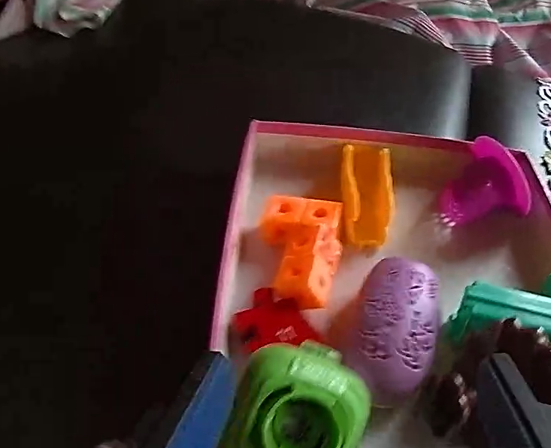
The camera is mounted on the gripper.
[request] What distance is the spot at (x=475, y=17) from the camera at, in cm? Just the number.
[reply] 55.3
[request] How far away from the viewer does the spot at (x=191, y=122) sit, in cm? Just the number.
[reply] 33.5
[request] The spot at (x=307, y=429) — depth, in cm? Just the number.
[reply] 15.1
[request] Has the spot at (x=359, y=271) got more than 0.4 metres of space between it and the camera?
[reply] nope
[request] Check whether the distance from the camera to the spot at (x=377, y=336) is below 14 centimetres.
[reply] nope
